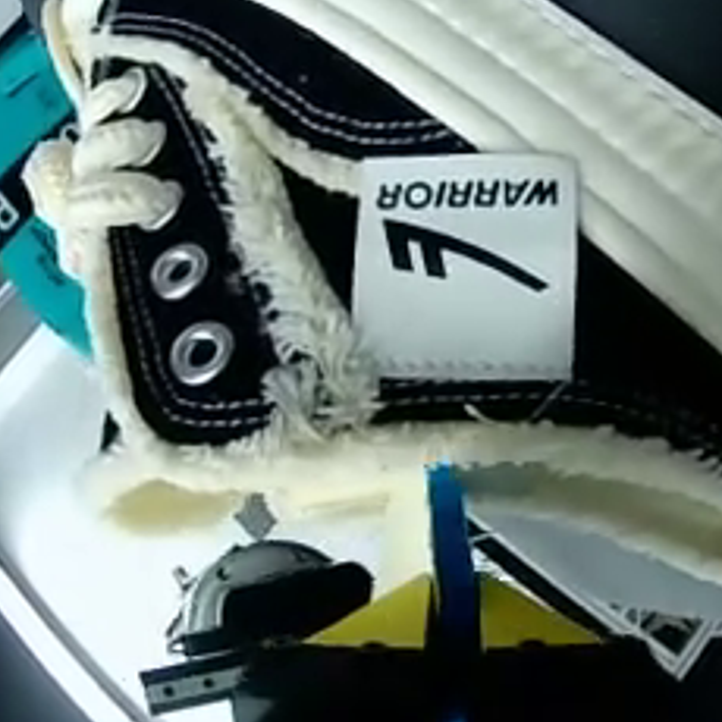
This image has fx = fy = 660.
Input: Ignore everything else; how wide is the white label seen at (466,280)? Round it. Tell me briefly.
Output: Around 0.03 metres, I'd say.
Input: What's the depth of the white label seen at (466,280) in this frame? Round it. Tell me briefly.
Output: Approximately 0.09 metres.
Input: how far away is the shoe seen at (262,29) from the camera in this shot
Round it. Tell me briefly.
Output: 0.11 metres from the camera.
